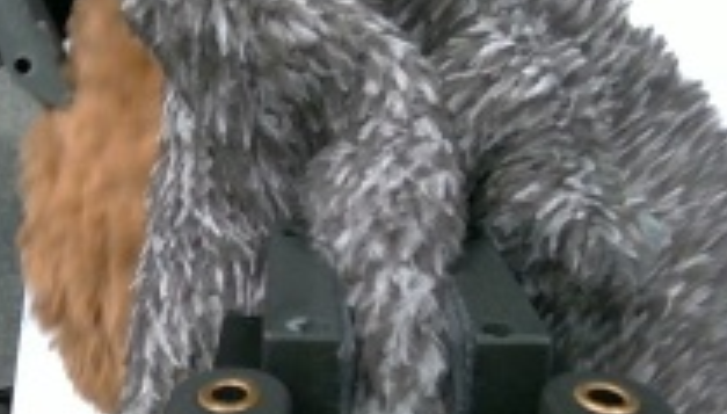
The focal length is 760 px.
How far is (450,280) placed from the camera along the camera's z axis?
0.089 meters

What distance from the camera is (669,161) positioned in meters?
0.116

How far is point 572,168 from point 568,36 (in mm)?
32

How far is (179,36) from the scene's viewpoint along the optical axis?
0.313ft

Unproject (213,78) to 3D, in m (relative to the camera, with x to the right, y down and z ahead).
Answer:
(-0.019, -0.017, 0.097)

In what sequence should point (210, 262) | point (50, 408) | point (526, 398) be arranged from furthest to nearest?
point (50, 408) > point (210, 262) > point (526, 398)

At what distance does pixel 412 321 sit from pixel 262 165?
3.4 cm

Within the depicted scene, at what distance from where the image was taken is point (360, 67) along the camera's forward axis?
96 millimetres

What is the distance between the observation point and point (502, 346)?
7.8 centimetres

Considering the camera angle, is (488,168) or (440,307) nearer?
(440,307)

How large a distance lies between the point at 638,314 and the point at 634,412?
1.54 inches

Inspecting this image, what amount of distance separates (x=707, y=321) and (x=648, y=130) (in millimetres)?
30

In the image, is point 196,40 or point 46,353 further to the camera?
point 46,353

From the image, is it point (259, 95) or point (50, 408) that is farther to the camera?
point (50, 408)

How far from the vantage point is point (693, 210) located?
11.3cm

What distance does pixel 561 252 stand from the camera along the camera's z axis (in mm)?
104

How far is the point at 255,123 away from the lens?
0.329 ft

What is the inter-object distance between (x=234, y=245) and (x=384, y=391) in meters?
0.033

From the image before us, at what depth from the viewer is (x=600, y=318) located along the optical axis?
10.8cm

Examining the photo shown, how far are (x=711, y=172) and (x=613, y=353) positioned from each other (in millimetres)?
31

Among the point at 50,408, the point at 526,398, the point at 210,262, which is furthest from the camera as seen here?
the point at 50,408

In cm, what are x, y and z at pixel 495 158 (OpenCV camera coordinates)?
(1.8, -0.7, 10.9)

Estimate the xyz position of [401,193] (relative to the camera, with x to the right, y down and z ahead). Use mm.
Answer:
(4, -2, 90)
